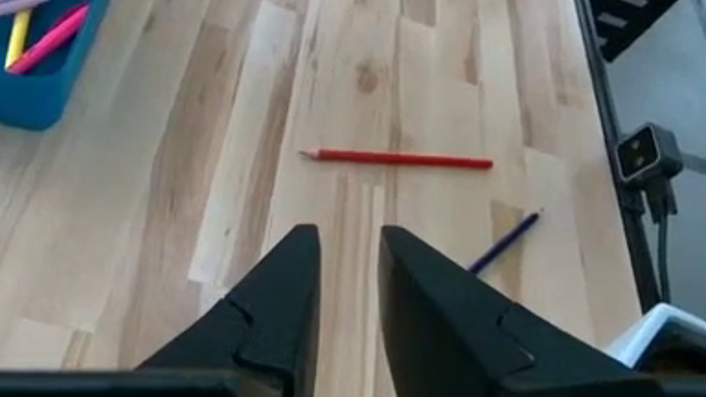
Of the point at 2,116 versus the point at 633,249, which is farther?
the point at 633,249

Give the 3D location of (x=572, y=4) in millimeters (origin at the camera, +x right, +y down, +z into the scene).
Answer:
(265, -236, 727)

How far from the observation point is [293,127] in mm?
476

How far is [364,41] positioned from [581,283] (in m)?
0.28

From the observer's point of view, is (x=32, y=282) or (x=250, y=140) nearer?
(x=32, y=282)

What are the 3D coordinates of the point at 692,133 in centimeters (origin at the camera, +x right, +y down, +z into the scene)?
(127.7, -25.2, 233.9)

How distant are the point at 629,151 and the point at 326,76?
294 millimetres

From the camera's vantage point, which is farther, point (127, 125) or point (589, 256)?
point (589, 256)

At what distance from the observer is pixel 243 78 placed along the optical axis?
482 mm

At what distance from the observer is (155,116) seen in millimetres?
432

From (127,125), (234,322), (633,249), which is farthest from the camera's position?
(633,249)

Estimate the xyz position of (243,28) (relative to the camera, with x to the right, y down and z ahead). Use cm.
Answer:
(-9.7, -15.0, 50.8)

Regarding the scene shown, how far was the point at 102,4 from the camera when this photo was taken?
1.389 ft

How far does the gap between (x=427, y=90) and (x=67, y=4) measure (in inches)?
12.59

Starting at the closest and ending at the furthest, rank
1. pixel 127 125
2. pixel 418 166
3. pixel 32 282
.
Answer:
pixel 32 282 < pixel 127 125 < pixel 418 166

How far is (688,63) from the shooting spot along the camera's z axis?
2598mm

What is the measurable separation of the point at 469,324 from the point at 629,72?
2.61 m

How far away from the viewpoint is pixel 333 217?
0.45 m

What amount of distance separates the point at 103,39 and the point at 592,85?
49.9 cm

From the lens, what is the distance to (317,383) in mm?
384

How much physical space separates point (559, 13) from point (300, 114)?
1.275 ft

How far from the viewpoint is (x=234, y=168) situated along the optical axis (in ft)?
1.43

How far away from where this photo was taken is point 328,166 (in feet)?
1.54
